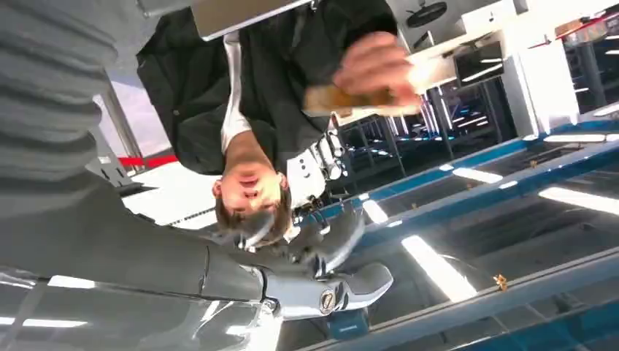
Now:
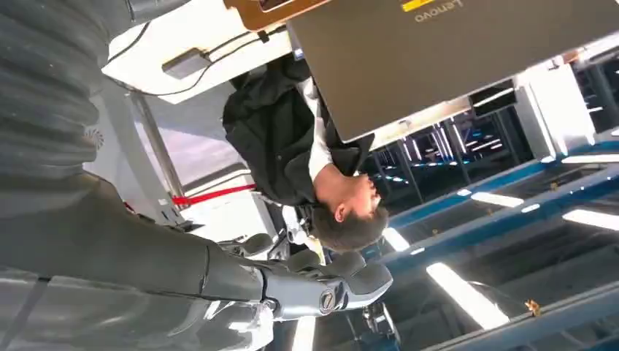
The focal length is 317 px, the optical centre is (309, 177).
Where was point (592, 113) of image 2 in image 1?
[578, 93]
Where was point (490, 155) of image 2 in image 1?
[476, 131]
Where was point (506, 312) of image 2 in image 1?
[475, 285]
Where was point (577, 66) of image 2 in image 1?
[569, 44]
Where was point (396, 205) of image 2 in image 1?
[378, 178]
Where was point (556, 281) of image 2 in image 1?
[526, 257]
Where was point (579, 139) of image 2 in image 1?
[562, 119]
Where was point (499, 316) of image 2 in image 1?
[468, 288]
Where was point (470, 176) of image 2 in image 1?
[454, 152]
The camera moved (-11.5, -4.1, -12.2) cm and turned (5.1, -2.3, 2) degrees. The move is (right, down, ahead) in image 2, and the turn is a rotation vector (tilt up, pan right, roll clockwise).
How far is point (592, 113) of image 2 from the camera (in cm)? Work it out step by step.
Match in image 1: (578, 93)
Lens distortion: small
Without the rotation = (578, 93) rotated by (-5.1, 2.3, -2) degrees = (592, 111)
Disparity in y = 111 - 113 = -2 px, too small to triangulate
Depth ≈ 531.1 cm
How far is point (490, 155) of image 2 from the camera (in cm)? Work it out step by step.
Match in image 1: (476, 131)
Lens distortion: small
Without the rotation = (476, 131) rotated by (-5.1, 2.3, -2) degrees = (490, 153)
Disparity in y = 153 - 155 = -2 px, too small to triangulate
Depth ≈ 570.3 cm
